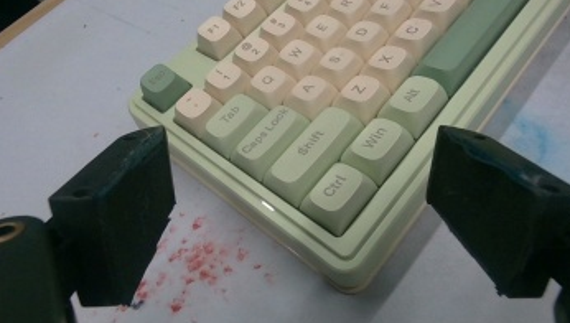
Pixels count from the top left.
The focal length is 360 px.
Which object has the greater depth, pixel (274, 162) or pixel (341, 12)?
A. pixel (274, 162) B. pixel (341, 12)
B
What is the distance between pixel (302, 290) and pixel (241, 163), measured point to point?
A. 5.3 centimeters B. 3.0 centimeters C. 1.7 centimeters
A
distance from camera to pixel (241, 163)?
A. 22.8 centimeters B. 14.0 centimeters
B
How far away does pixel (473, 60) sit from the point where this was shot?
A. 14.1 centimeters B. 23.2 centimeters
A
Is it pixel (98, 170) or pixel (74, 22) that's farther from the camera?
A. pixel (74, 22) B. pixel (98, 170)
A
does pixel (302, 290) sit further than 5 centimeters away from the lens
A. Yes B. No
A
Any idea how far pixel (473, 60) is from pixel (274, 162)?
A. 4.6 centimeters B. 17.0 centimeters C. 8.8 centimeters
C
How far is pixel (74, 22) to pixel (98, 170)?
A. 206.2 centimeters B. 109.4 centimeters C. 58.0 centimeters D. 30.8 centimeters
D
